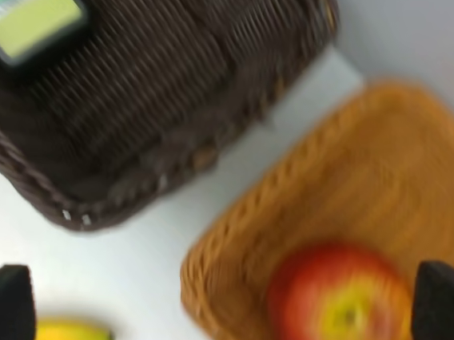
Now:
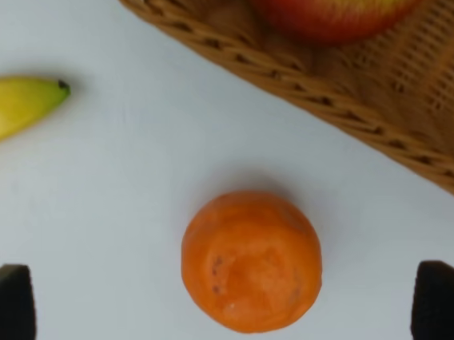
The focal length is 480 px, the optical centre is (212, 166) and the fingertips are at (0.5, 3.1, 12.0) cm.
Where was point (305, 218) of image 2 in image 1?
out of view
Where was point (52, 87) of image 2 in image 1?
[103, 338]
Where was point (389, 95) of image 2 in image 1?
out of view
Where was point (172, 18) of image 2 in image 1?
[215, 329]
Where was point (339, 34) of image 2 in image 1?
out of view
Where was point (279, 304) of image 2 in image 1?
out of view
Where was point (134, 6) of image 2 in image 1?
[192, 314]
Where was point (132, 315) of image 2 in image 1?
out of view
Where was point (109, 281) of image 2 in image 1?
out of view
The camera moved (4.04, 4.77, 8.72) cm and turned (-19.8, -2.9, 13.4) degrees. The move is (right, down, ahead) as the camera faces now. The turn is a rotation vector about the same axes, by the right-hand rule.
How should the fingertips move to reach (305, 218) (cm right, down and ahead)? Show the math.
Match in image 1: out of view, so can't triangulate
Depth by eye: about 24.8 cm
Right of the camera = (x - centre x) * depth / focal length = (305 - 212) * 24.8 / 480 = 4.8 cm
Down from the camera = (y - centre y) * depth / focal length = (218 - 166) * 24.8 / 480 = 2.7 cm
From the fingertips = (right, down, depth) - fingertips = (4.8, 2.7, 24.8) - (0.5, 3.1, 12.0) = (4.3, -0.4, 12.8) cm
If I closed now, would that point be between the fingertips? no
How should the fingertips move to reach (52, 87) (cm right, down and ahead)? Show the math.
Match in image 1: (103, 338)
Lens distortion: small
With the camera's turn undone = (103, 338) rotated by (19.8, 2.9, -13.4) degrees = (156, 182)
Disparity in x = 156 - 52 = 104 px
Pixels from centre = 156 - 212 = -56 px
Depth = (focal length * move right - pixels from centre * move ahead) / disparity = (480 * 4.04 - (-56) * 8.72) / 104 = (1939.2 - (-488.32)) / 104 = 2427.52 / 104 = 23.3 cm
Right of the camera = (x - centre x) * depth / focal length = (52 - 212) * 23.3 / 480 = -7.8 cm
Down from the camera = (y - centre y) * depth / focal length = (87 - 166) * 23.3 / 480 = -3.8 cm
From the fingertips = (right, down, depth) - fingertips = (-7.8, -3.8, 23.3) - (0.5, 3.1, 12.0) = (-8.3, -6.9, 11.3) cm
If I closed now, would that point be between the fingertips? no
